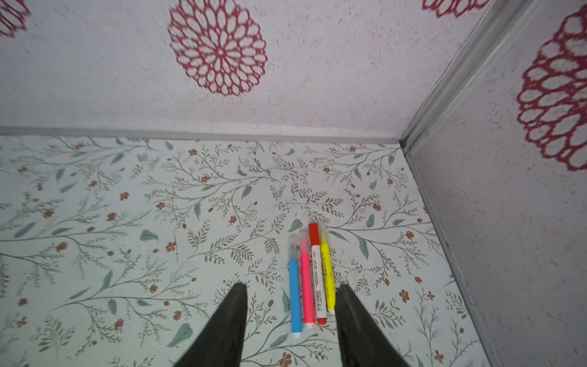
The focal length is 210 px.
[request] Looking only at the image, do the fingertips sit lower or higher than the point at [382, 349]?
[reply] higher
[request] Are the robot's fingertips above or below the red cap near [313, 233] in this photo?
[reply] below
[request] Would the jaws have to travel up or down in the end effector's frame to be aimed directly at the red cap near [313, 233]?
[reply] down
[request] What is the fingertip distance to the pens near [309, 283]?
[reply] 25.5 centimeters
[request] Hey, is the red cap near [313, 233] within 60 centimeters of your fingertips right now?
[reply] yes
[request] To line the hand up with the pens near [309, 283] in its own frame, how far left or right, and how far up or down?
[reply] 3.1 centimeters to the right, 19.8 centimeters down
